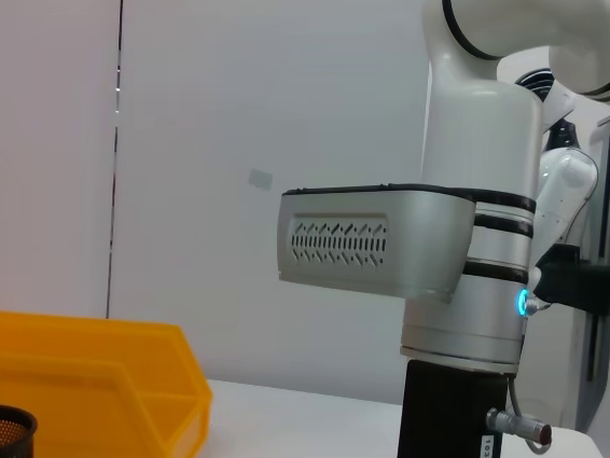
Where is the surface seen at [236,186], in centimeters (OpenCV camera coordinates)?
(-8.9, -5.5, 85.3)

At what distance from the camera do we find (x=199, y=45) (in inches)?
33.75

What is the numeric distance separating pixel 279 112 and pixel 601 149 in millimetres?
1524

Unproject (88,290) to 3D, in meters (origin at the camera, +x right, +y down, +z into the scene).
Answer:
(-0.274, 0.078, 0.834)

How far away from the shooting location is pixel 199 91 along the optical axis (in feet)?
2.816

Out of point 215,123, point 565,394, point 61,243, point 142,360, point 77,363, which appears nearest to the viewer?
point 77,363

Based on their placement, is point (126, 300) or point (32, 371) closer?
point (32, 371)

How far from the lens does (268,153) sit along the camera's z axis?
84.7cm

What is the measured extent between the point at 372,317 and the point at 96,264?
361 millimetres

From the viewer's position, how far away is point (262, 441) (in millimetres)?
636

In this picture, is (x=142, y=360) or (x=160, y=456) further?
(x=142, y=360)

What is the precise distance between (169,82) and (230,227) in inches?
8.11

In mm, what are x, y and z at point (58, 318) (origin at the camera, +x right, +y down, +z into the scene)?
(-217, 79, 580)

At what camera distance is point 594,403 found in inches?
76.57

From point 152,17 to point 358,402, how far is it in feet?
1.820

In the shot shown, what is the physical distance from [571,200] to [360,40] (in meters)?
1.235

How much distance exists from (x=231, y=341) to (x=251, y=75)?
0.345 meters

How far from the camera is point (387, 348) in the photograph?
0.827 m

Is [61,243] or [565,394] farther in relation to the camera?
[565,394]

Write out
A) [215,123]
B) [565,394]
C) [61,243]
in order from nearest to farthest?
[61,243], [215,123], [565,394]

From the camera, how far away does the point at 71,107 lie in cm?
76.5

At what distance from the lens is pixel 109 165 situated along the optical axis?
34.03 inches

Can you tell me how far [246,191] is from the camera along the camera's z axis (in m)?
0.852
